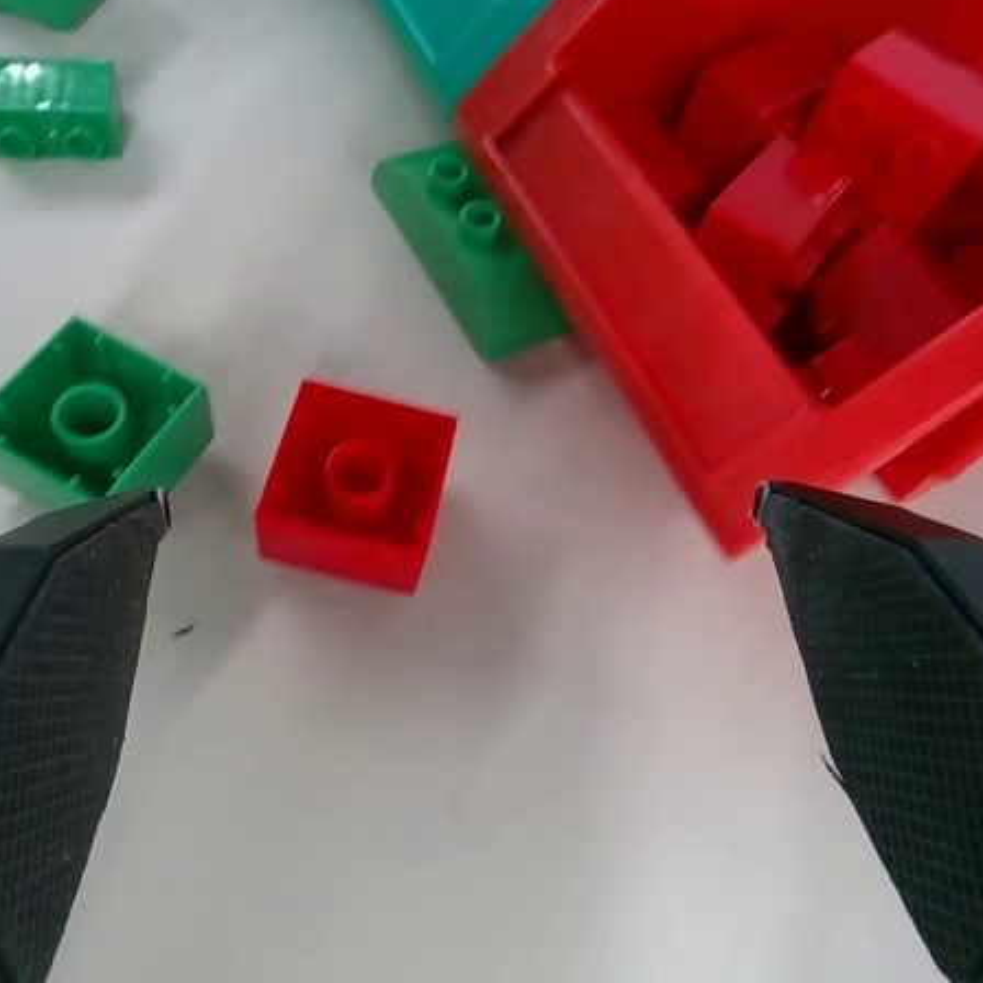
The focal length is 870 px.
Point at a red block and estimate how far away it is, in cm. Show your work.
Position in the image: (347, 510)
Edge pixels: (331, 573), (376, 399)
Span in pixels = √((376 − 331)² + (573 − 399)²) = 180 px
Physical span ≈ 3.5 cm
Depth = focal length × physical span ÷ span in pixels = 870 × 3.5 ÷ 180 = 16.9 cm
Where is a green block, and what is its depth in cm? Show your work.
Position in the image: (95, 422)
Edge pixels: (26, 496), (161, 364)
Span in pixels = √((161 − 26)² + (496 − 364)²) = 189 px
Physical span ≈ 3.6 cm
Depth = focal length × physical span ÷ span in pixels = 870 × 3.6 ÷ 189 = 16.6 cm
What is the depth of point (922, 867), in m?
0.072
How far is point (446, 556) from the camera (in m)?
0.181
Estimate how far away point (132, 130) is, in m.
0.225
